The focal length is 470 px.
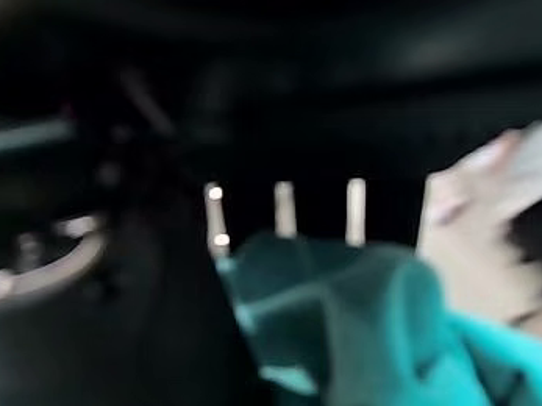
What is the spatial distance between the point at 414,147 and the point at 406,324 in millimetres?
29

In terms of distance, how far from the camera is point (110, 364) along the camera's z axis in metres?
0.06

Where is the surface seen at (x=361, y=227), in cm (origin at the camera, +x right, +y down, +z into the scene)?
(2.1, 0.6, 10.7)

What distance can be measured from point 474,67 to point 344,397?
0.168ft

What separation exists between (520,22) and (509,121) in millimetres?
15

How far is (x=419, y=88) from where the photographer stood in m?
0.06

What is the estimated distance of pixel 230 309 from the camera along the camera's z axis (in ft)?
0.23

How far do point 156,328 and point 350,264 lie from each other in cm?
3.9

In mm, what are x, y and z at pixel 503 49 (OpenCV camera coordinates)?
(29, -19, 61)

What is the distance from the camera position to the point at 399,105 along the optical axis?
0.213ft

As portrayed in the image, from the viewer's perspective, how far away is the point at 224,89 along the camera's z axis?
65 mm

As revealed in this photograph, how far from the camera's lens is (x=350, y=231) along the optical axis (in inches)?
4.24

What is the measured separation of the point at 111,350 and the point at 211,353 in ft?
0.05

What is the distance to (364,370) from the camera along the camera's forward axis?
2.87 inches

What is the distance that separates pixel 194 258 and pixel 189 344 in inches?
0.48

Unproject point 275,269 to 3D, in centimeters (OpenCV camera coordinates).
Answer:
(0.1, 1.3, 9.4)

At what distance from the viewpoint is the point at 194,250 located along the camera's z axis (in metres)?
0.07

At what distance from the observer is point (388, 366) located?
0.07m
